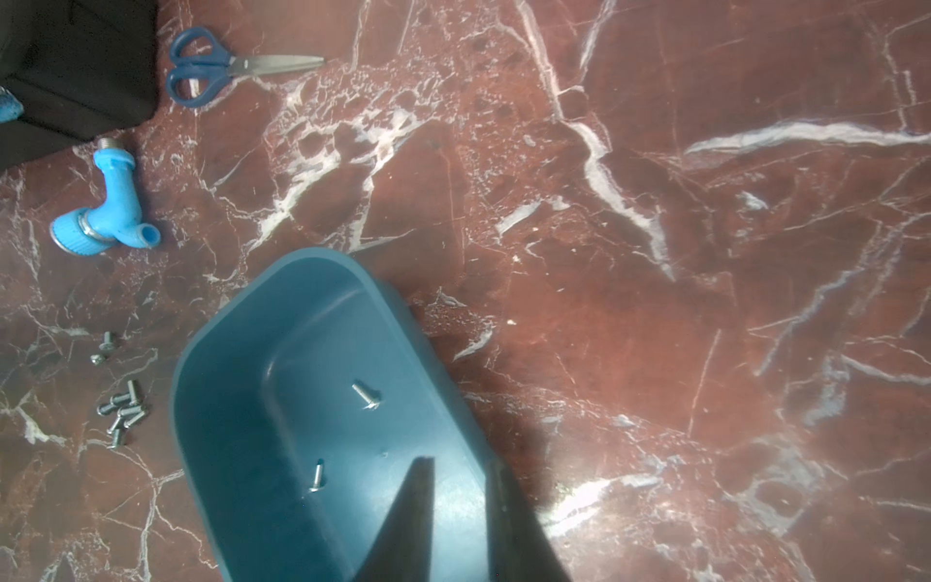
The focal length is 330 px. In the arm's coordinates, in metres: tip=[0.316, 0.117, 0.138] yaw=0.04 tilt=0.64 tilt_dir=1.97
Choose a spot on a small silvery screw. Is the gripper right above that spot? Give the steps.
Small silvery screw: pixel (363, 393)
Going straight down, the gripper lands at: (509, 394)
Error right in the image ≈ -0.106 m
Error up in the image ≈ -0.004 m
Image right, in the arm's axes = (cos(yaw), sin(yaw)) = (cos(0.04), sin(0.04)) = (0.999, 0.040)
Image up, in the arm's axes = (-sin(yaw), cos(yaw)) = (-0.040, 0.999)
Move = error right × image right + error up × image up = -0.106 × (0.999, 0.040) + (-0.004) × (-0.040, 0.999) = (-0.106, -0.008) m
Target = tip + move = (0.316, 0.117) + (-0.106, -0.008) = (0.210, 0.109) m
Distance to move = √((-0.106)² + (-0.008)²) = 0.106 m
Lined up (within 0.02 m)? 0.106 ≥ 0.02, so no
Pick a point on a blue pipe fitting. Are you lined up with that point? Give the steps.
Blue pipe fitting: pixel (88, 231)
Going straight down, the gripper lands at: (509, 394)
Error right in the image ≈ -0.375 m
Error up in the image ≈ 0.121 m
Image right, in the arm's axes = (cos(yaw), sin(yaw)) = (cos(0.04), sin(0.04)) = (0.999, 0.040)
Image up, in the arm's axes = (-sin(yaw), cos(yaw)) = (-0.040, 0.999)
Move = error right × image right + error up × image up = -0.375 × (0.999, 0.040) + 0.121 × (-0.040, 0.999) = (-0.379, 0.106) m
Target = tip + move = (0.316, 0.117) + (-0.379, 0.106) = (-0.063, 0.223) m
Distance to move = √((-0.379)² + 0.106²) = 0.394 m
Lined up (within 0.02 m)? 0.394 ≥ 0.02, so no
